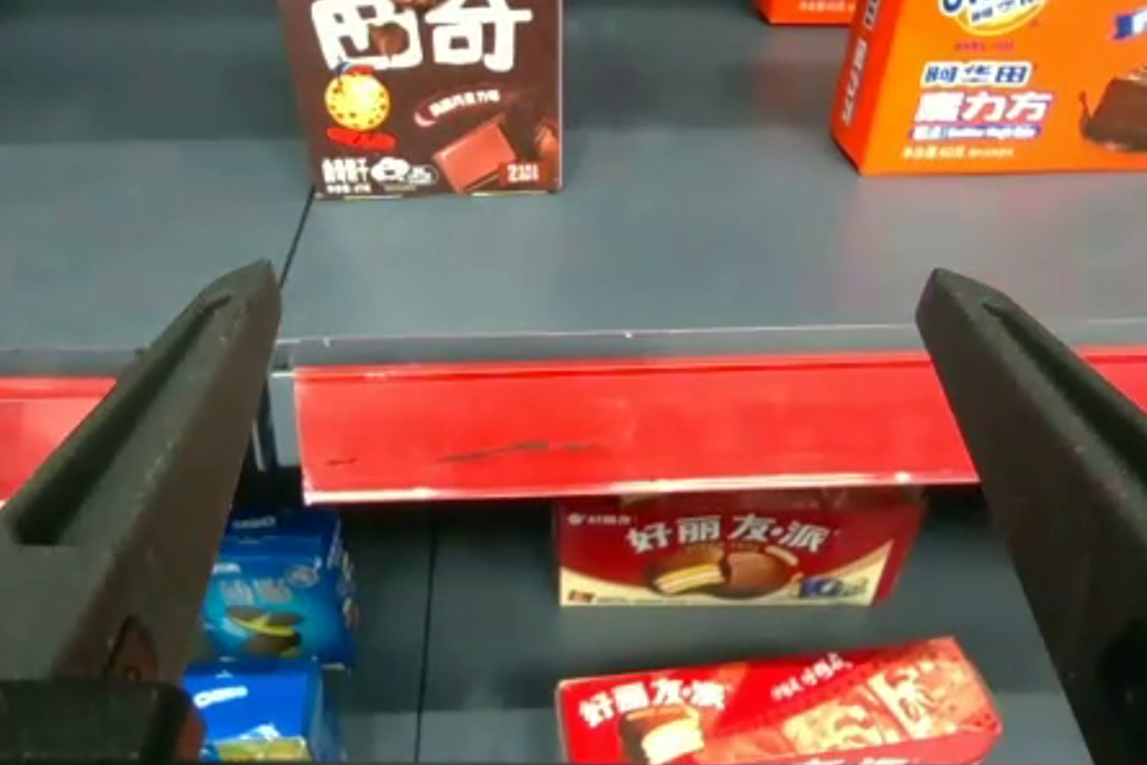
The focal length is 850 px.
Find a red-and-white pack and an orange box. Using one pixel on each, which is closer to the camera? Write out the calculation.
Red-and-white pack: pixel (877, 707), depth ~ 47.0 cm
Orange box: pixel (1112, 21), depth ~ 29.0 cm
Comparison: 29.0 < 47.0
Closer: orange box
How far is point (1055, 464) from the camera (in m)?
0.091
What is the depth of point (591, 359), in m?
0.251
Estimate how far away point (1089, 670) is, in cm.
8.6
